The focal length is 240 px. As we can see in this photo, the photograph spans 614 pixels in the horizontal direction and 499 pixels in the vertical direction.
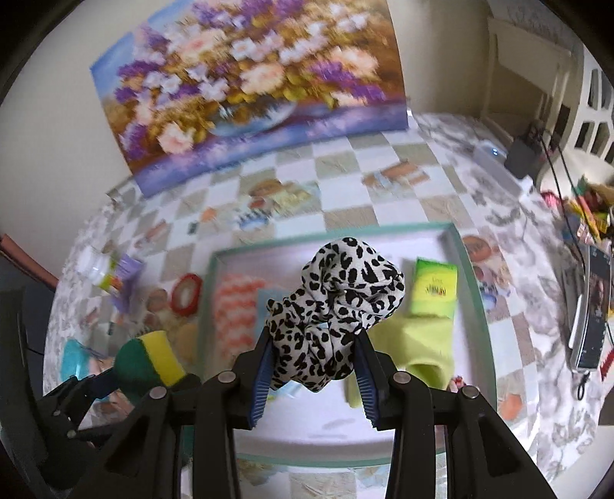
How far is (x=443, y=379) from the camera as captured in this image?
0.15 meters

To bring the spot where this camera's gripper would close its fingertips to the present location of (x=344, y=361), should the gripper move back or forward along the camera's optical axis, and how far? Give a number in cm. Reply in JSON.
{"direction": "back", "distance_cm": 2.3}

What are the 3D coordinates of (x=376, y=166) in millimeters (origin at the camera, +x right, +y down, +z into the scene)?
(99, -158, 324)

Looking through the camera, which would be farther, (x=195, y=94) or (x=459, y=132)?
(x=459, y=132)

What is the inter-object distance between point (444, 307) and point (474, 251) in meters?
0.10

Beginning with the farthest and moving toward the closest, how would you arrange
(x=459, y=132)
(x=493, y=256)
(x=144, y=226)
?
1. (x=144, y=226)
2. (x=459, y=132)
3. (x=493, y=256)

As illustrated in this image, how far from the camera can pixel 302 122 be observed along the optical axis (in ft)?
1.17

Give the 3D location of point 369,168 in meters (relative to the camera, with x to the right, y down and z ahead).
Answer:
(0.088, -0.154, 0.325)

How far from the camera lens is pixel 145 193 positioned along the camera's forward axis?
1.409 feet

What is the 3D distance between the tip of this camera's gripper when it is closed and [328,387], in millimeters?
109

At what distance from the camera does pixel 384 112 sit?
13.26 inches

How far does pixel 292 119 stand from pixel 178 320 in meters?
0.37

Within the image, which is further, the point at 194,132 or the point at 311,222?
the point at 194,132

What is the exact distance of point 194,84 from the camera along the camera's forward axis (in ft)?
0.92

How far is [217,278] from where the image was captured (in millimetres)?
275

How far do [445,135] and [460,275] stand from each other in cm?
30.3

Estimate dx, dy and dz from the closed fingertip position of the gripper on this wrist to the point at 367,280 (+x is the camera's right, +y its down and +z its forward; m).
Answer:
(0.024, -0.032, -0.025)

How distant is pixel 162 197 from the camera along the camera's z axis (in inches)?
16.57

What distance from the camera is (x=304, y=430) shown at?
190 millimetres

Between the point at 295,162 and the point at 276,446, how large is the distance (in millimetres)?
398

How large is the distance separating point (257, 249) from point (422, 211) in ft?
0.70

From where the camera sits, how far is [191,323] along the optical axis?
0.883 feet

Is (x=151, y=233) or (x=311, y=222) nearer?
(x=311, y=222)

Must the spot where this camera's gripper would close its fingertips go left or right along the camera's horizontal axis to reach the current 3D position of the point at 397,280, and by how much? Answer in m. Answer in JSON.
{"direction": "right", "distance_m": 0.041}

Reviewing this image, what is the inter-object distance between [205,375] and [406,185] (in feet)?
1.15

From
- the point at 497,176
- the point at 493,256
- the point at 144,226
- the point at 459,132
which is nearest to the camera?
the point at 493,256

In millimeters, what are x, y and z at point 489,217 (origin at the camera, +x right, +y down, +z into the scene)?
(243, -72, 249)
